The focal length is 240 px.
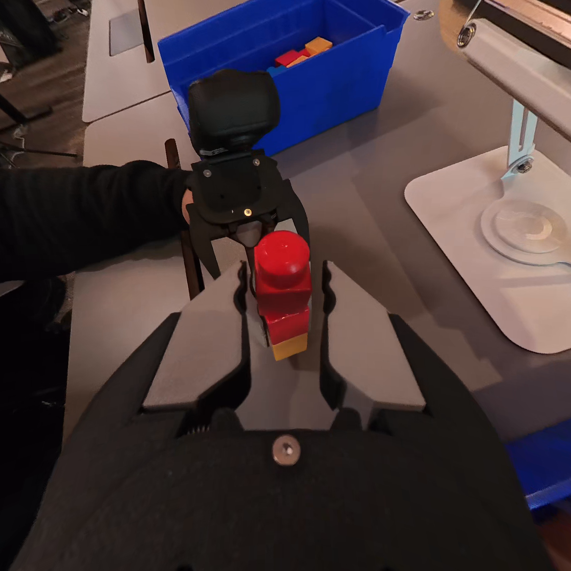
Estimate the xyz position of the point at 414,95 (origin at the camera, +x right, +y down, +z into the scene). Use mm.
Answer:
(198, -292, 369)

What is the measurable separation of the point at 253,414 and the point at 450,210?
30.9cm

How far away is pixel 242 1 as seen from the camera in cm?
61.7

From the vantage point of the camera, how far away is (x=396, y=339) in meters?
0.082

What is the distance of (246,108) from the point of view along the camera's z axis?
4.55 inches

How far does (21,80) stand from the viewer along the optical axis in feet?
8.365

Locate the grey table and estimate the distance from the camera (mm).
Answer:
(401, 262), 266 mm

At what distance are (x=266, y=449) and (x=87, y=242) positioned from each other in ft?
1.150

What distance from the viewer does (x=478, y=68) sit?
16.6 centimetres

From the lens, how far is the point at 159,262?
0.320 meters

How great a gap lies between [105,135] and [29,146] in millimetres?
2468

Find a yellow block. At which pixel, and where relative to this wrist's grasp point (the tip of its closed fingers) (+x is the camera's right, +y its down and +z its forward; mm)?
(290, 347), offset (4, 66, 46)

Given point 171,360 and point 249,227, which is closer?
point 171,360

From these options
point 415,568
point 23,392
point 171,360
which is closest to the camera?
point 415,568

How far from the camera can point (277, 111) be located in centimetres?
12.2

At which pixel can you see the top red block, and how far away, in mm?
(282,271), 115 mm

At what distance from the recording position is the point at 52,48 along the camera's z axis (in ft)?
8.842

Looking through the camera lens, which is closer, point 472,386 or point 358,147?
point 472,386

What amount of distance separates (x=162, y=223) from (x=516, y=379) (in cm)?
38.8

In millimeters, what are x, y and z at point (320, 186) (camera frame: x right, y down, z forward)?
(48, -136, 329)
